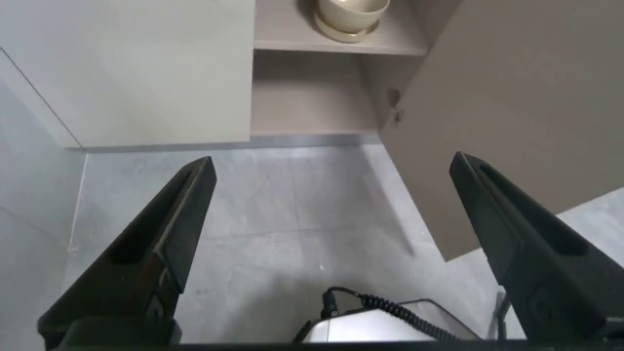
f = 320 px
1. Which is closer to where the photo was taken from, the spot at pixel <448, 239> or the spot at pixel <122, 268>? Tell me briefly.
Should be the spot at pixel <122, 268>.
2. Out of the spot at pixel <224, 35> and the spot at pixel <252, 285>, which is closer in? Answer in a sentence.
The spot at pixel <224, 35> is closer.
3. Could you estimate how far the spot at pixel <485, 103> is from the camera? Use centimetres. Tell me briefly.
58.1 cm, roughly.
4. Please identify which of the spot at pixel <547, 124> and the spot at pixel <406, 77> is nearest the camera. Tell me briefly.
the spot at pixel <547, 124>
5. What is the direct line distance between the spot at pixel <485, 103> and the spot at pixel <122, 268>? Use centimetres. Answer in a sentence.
That's roughly 64.1 cm.
